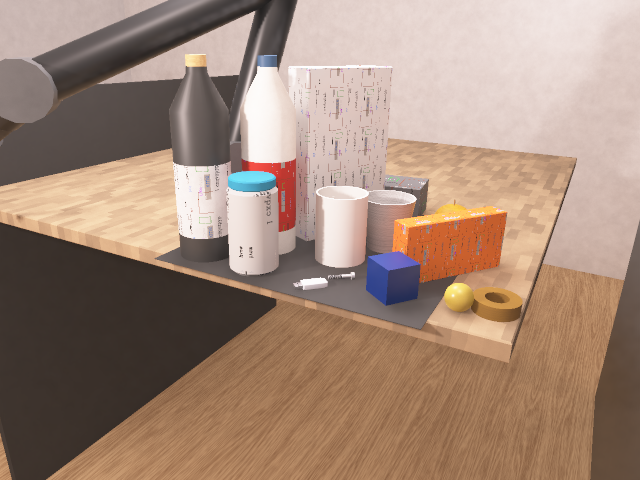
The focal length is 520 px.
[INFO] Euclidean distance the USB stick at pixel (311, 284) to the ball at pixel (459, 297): 0.20 m
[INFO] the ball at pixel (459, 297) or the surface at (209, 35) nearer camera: the ball at pixel (459, 297)
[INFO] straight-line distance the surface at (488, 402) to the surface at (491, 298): 1.31 m
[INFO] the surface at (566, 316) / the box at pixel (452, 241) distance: 2.00 m
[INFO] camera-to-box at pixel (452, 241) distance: 0.77 m
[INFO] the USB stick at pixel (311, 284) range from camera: 0.73 m
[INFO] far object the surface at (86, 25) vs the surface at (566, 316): the surface at (86, 25)
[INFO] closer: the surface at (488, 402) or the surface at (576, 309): the surface at (488, 402)
